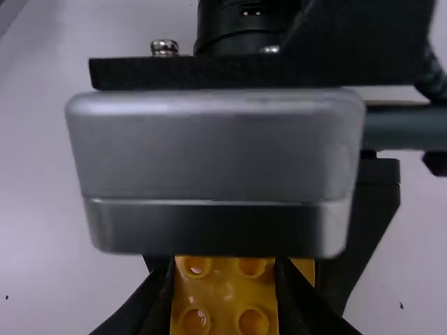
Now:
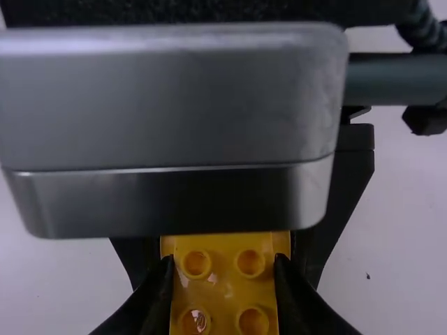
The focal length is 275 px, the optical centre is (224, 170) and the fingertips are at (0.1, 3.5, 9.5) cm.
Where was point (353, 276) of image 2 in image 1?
[385, 304]
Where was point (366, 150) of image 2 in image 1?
[392, 184]
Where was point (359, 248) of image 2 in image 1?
[391, 276]
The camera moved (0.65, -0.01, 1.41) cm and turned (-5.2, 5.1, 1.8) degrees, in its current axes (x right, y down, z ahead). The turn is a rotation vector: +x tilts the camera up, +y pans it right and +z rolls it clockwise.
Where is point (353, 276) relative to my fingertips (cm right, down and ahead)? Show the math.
Match in image 1: (385, 304)
Lens distortion: small
Without the rotation = (385, 304) rotated by (5.2, -5.1, -1.8) degrees = (352, 265)
Shift in y = 265 − 276 = -11 px
Pixels from centre = 265 − 170 = 95 px
Depth = (focal length × move down − pixels from centre × move ahead) ÷ shift = (275 × (-0.01) − 95 × 1.41) ÷ (-11) = (-2.75 − 133.95) ÷ (-11) = -136.7 ÷ (-11) = 12.4 cm
Right of the camera = (x − centre x) × depth ÷ focal length = (353 − 224) × 12.4 ÷ 275 = 5.8 cm
Down from the camera = (y − centre y) × depth ÷ focal length = (276 − 170) × 12.4 ÷ 275 = 4.8 cm
Offset = (right, down, depth) − fingertips = (5.8, 4.8, 12.4) − (0.1, 3.5, 9.5) = (5.7, 1.3, 2.9) cm
If I closed now, would that point be between the fingertips? no
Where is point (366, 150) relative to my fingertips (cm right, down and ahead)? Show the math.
Match in image 1: (392, 184)
Lens distortion: small
Without the rotation = (392, 184) rotated by (5.2, -5.1, -1.8) degrees = (360, 154)
Shift in x = 360 − 366 = -6 px, too small to triangulate
Estimated depth ≈ 8.5 cm
Right of the camera = (x − centre x) × depth ÷ focal length = (366 − 224) × 8.5 ÷ 275 = 4.4 cm
Down from the camera = (y − centre y) × depth ÷ focal length = (150 − 170) × 8.5 ÷ 275 = -0.6 cm
Offset = (right, down, depth) − fingertips = (4.4, -0.6, 8.5) − (0.1, 3.5, 9.5) = (4.3, -4.1, -1.0) cm
If I closed now, would that point be between the fingertips? no
